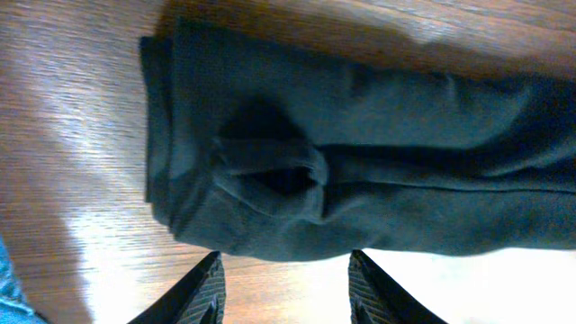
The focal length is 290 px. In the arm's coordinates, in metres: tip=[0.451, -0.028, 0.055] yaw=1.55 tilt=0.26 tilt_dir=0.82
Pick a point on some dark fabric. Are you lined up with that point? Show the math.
Dark fabric: at (325, 156)
Where the gripper would land: (274, 215)
Error right in the image ≈ 0.024 m
Error up in the image ≈ 0.013 m
Image right, in the arm's axes = (cos(yaw), sin(yaw)) = (cos(1.55), sin(1.55)) = (0.021, 1.000)
Image up, in the arm's axes = (-sin(yaw), cos(yaw)) = (-1.000, 0.021)
Move = error right · image right + error up · image up = 0.024 · (0.021, 1.000) + 0.013 · (-1.000, 0.021) = (-0.012, 0.024) m
New position = tip + move = (0.451, -0.028) + (-0.012, 0.024) = (0.439, -0.004) m
Distance to move = √((-0.012)² + 0.024²) = 0.027 m
Lined up (within 0.02 m)? 0.027 ≥ 0.02, so no
